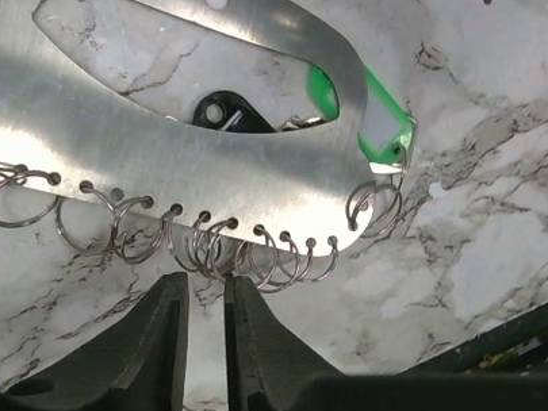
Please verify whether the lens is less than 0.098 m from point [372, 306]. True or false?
false

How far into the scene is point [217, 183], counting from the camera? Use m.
around 0.182 m

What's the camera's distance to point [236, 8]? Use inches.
around 6.9 in

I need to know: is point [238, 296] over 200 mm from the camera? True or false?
false

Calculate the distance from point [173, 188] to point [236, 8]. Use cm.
around 6.3 cm

